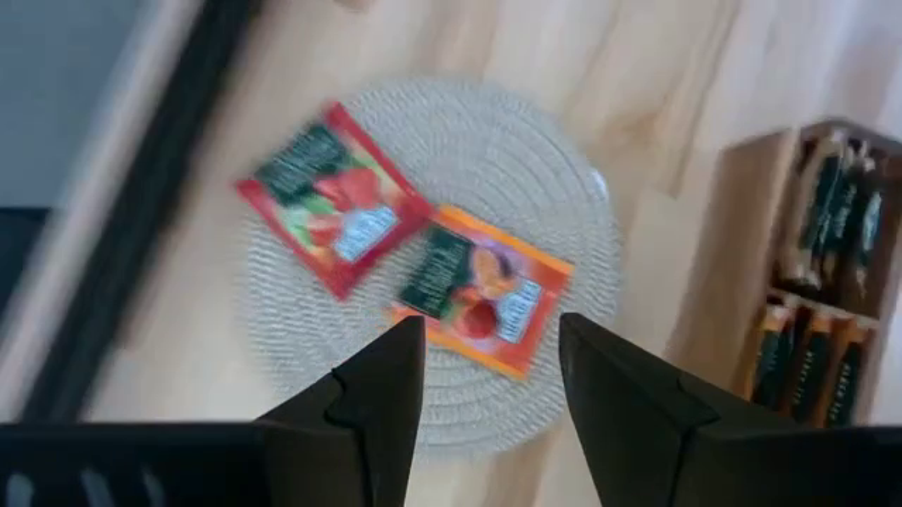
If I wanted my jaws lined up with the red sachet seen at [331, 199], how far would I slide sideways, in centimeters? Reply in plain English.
Measured sideways from the fingers, the position of the red sachet seen at [331, 199] is 6.9 centimeters left.

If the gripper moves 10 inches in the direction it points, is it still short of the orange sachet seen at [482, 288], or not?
no

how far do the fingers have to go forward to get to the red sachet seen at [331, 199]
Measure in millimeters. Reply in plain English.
Projected onto the approach axis, the distance from the fingertips to the red sachet seen at [331, 199] comes to 119 millimeters.

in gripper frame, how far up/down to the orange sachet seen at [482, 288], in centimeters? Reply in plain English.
For the arm to point straight at the orange sachet seen at [482, 288], its up/down shift in the gripper's frame is 3.8 centimeters down.

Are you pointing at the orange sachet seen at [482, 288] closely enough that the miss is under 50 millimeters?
yes

